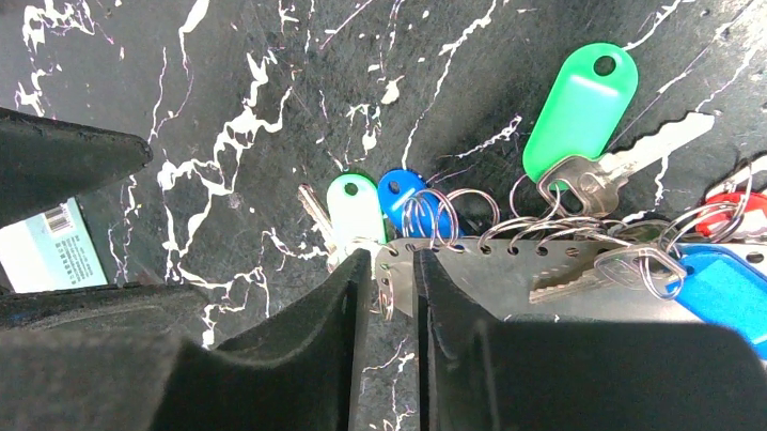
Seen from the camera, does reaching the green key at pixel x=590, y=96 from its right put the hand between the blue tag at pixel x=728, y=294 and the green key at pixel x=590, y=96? yes
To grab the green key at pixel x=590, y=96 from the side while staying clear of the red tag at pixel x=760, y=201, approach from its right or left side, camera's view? left
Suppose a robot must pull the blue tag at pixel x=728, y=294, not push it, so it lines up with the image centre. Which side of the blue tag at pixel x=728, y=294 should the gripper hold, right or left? left
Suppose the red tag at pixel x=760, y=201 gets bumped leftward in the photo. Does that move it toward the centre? yes
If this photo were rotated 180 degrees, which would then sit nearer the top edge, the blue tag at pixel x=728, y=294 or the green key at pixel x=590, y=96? the blue tag
